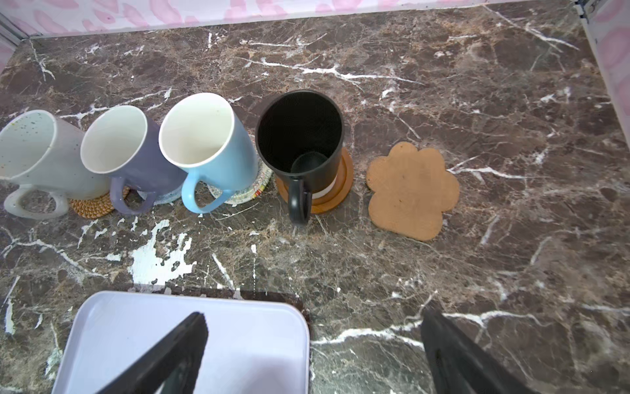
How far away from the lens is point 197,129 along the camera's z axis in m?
0.268

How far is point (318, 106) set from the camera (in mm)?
234

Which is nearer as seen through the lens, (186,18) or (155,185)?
(155,185)

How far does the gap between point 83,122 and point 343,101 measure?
1.555 feet

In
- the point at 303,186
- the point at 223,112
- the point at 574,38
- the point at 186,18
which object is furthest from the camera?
the point at 186,18

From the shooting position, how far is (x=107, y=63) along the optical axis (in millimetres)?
449

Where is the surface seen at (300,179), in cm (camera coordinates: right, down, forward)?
(-1.2, -1.5, 20.9)

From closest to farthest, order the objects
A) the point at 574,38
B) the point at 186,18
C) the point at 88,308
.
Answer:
the point at 88,308, the point at 574,38, the point at 186,18

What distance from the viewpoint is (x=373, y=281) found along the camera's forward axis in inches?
10.56

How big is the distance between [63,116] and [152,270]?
0.361 m

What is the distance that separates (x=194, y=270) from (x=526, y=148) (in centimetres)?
46.9

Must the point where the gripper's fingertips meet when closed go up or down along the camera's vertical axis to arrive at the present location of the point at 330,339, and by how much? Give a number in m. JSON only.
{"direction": "down", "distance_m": 0.104}

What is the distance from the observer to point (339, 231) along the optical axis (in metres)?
0.291

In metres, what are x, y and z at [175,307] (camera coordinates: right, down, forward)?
(-0.177, 0.133, 0.285)

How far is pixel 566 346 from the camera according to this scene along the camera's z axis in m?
0.229

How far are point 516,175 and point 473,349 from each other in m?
0.310

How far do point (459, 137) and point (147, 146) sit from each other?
15.86 inches

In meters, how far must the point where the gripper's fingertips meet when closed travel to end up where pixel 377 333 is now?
0.199

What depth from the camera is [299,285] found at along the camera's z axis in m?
0.277

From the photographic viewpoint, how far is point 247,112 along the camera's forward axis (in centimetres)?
36.8

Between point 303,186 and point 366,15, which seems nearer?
point 303,186

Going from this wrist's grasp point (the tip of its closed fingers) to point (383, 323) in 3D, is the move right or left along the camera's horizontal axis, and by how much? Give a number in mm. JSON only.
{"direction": "right", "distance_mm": 82}

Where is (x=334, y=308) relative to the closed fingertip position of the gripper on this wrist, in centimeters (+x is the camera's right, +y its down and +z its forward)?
(2.7, 7.4, 17.1)

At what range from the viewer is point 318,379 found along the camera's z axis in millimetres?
246

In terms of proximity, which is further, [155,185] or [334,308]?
[155,185]

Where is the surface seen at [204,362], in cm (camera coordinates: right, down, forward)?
(-12.8, 18.4, 26.2)
